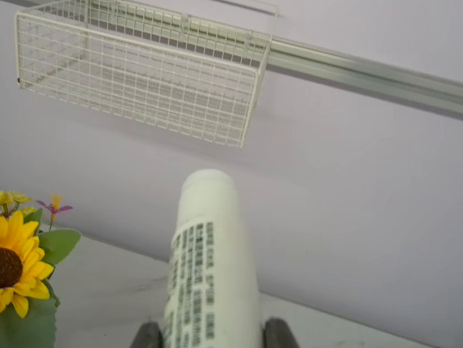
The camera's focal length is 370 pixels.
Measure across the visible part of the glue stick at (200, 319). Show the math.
True size ≈ 2.3 cm
Opposite edges: (162, 319), (261, 319)
Size in pixels = 261 − 162 = 99 px
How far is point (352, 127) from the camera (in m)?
0.535
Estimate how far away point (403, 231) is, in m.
0.574
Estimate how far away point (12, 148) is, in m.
0.676
